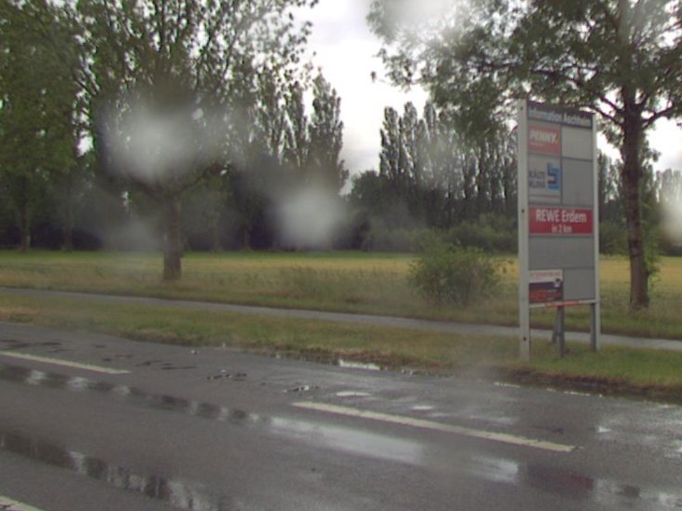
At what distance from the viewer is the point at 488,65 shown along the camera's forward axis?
709 inches

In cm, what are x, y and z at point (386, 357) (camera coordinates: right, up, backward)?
(65, -135, -1276)

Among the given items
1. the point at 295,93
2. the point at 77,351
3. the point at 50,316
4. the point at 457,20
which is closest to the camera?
the point at 77,351

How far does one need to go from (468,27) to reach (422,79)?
14.5ft

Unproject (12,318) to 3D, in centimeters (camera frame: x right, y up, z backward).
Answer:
(-666, -123, -1949)

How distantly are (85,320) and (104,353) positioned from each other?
245 inches

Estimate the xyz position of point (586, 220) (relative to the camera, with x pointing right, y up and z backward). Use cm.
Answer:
(341, 47, -1270)

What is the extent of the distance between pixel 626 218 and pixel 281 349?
8.44m

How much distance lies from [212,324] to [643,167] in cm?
891

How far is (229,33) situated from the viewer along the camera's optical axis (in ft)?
106

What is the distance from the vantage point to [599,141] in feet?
42.3

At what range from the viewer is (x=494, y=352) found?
13.2 metres

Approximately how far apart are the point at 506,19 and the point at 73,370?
442 inches

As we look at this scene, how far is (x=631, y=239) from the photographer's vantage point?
18.2 meters

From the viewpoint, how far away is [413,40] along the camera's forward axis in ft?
58.3

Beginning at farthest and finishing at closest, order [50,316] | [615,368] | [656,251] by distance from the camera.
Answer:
[50,316] > [656,251] > [615,368]

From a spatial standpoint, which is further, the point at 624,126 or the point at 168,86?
the point at 168,86

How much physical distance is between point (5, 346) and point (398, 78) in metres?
9.08

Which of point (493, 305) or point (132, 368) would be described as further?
point (493, 305)

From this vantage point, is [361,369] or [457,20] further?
[457,20]

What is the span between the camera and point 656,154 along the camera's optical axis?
21.5 metres

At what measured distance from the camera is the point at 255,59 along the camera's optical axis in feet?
92.9

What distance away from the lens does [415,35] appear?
18.1m
